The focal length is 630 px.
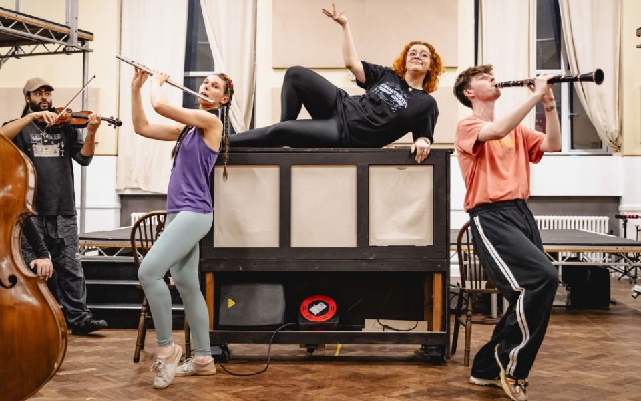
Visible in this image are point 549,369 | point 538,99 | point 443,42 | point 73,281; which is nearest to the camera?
point 538,99

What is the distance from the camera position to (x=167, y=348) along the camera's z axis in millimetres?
2822

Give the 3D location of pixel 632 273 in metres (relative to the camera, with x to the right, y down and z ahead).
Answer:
(3.53, 0.82, 7.17)

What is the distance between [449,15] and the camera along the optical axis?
23.1 ft

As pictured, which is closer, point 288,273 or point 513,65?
point 288,273

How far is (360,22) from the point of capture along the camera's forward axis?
705 cm

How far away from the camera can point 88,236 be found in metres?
5.00

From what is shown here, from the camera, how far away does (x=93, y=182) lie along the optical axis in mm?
7410

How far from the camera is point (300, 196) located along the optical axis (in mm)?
3248

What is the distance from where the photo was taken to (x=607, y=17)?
715cm

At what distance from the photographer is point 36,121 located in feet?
13.0

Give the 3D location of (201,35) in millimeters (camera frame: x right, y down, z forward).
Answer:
(-1458, -2014, 7762)

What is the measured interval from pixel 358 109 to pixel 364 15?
161 inches

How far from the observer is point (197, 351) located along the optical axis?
2.98 meters

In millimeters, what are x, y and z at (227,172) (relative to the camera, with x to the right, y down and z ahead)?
(-474, -141, 3229)

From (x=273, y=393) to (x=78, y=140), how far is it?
7.36 ft

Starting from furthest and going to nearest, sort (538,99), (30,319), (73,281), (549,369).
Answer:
(73,281)
(549,369)
(538,99)
(30,319)

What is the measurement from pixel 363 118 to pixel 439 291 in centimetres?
97

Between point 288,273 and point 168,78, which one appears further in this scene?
point 288,273

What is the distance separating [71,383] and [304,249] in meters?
1.24

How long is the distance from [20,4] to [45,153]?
1.93 m

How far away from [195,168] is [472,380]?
1575 mm

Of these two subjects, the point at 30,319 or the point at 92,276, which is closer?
the point at 30,319
